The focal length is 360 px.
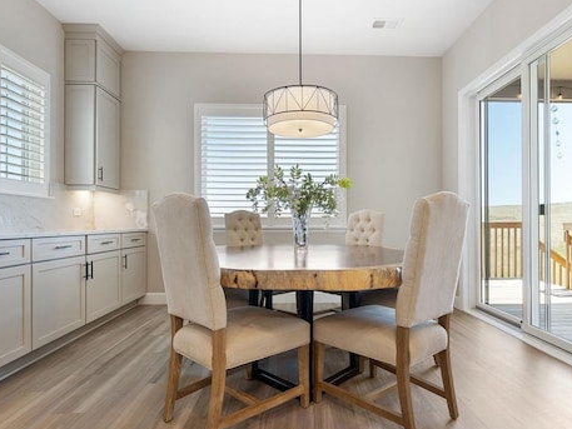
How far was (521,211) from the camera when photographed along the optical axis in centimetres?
298

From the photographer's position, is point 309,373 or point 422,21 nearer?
point 309,373

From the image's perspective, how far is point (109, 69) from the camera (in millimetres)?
4048

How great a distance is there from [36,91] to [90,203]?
125 cm

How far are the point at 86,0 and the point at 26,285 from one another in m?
2.62

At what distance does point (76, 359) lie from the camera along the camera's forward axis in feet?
8.41

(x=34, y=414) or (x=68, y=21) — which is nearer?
(x=34, y=414)

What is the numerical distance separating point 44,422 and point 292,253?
4.86 ft

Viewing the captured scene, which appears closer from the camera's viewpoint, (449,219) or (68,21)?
(449,219)

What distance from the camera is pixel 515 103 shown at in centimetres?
332

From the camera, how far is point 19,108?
10.4ft

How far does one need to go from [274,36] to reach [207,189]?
1.83 meters

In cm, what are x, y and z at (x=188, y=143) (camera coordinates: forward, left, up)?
(427, 113, 83)

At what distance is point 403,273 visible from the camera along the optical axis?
1447 mm

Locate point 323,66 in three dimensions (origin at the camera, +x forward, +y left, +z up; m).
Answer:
(4.26, -0.46, 1.75)

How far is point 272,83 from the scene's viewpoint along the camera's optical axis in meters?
4.25

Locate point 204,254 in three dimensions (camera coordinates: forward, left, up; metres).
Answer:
(1.43, 0.32, -0.16)

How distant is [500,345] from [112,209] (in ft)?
13.5

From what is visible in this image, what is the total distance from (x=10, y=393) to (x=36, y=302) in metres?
0.58

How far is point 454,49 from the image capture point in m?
3.93

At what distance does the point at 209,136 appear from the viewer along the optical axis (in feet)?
13.9

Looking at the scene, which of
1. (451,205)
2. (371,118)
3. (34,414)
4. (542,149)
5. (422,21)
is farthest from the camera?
(371,118)

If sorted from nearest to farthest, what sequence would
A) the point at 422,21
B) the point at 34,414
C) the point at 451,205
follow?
the point at 451,205
the point at 34,414
the point at 422,21
